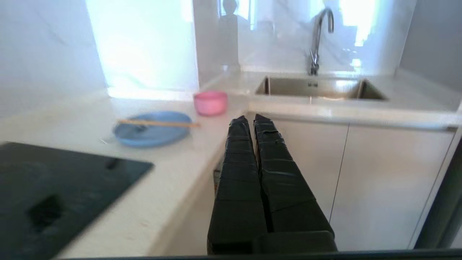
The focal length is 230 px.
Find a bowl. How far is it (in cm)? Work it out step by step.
Location: (210, 100)
Opposite edges: (194, 103), (227, 103)
Size in pixels = 227 - 194 = 33 px
Real size ≈ 10.8 cm
Depth = focal length · real size / size in pixels = 230 · 10.8 / 33 = 75.3 cm
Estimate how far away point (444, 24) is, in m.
0.862
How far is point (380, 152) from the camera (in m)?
0.833
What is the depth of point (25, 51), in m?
0.698
